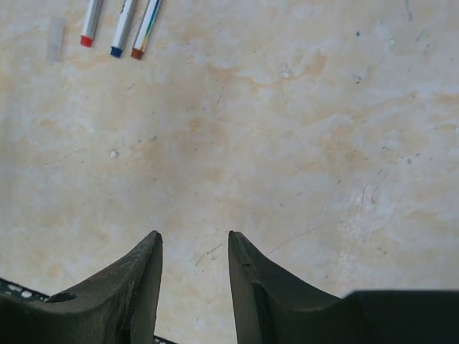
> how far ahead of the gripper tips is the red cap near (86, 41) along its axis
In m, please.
Something like 0.216 m.
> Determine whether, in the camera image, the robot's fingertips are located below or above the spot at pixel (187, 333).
In the camera image, the robot's fingertips are above the spot at pixel (187, 333).
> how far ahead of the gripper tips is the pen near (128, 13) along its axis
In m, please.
Something like 0.222 m.
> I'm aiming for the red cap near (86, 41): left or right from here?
It's left for the red cap near (86, 41).
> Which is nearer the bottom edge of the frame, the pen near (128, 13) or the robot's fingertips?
The robot's fingertips are closer to the bottom edge than the pen near (128, 13).
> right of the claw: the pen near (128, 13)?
no
